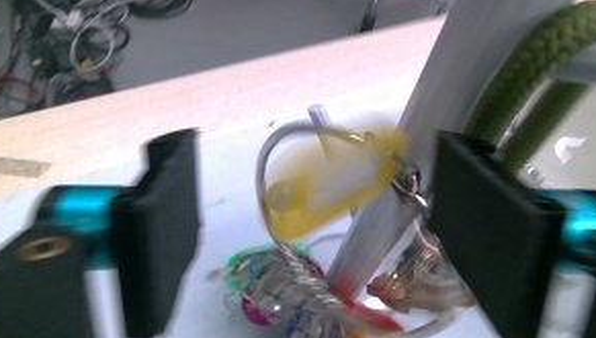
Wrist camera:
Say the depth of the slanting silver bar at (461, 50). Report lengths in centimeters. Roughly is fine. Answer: 9 cm.
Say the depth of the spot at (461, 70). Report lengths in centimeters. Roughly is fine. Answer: 10 cm.
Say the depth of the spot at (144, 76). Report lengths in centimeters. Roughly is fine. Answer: 120 cm.
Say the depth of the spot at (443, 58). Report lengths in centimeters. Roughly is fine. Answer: 10 cm.
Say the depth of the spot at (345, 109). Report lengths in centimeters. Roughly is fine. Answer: 34 cm.
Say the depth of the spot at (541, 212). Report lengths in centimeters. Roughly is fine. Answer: 7 cm.
